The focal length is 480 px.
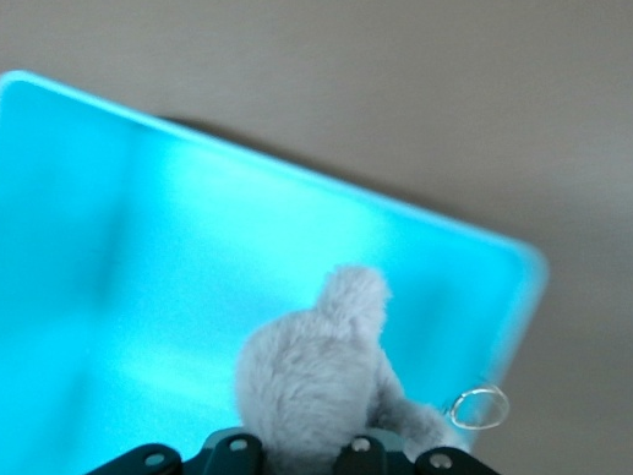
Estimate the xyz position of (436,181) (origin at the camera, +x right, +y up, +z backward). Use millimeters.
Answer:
(72, 33, -283)

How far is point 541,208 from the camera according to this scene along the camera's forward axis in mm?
278

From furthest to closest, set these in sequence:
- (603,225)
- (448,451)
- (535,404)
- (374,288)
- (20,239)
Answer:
(535,404) → (603,225) → (20,239) → (374,288) → (448,451)

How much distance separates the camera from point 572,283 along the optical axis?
0.283 m

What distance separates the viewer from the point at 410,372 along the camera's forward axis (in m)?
0.306

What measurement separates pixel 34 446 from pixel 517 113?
37.0 cm

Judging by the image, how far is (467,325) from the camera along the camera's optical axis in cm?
26.3

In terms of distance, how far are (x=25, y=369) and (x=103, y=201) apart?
0.107 m

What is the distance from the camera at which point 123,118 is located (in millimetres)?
284

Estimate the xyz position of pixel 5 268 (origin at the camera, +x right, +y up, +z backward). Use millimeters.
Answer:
(-153, -16, -240)

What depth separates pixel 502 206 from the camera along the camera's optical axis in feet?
0.921

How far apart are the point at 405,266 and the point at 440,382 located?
0.073 m

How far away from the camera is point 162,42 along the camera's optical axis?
0.957ft

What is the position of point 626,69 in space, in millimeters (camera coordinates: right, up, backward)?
(175, 95, -259)

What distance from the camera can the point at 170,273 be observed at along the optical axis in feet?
1.044

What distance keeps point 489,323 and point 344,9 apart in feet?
0.633

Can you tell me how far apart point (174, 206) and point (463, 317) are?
0.192 meters

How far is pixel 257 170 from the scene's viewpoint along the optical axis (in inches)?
11.70

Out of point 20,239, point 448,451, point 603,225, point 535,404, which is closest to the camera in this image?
point 448,451

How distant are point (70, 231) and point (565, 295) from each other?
11.66 inches

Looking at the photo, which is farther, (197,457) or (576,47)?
(576,47)

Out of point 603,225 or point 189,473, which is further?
point 603,225
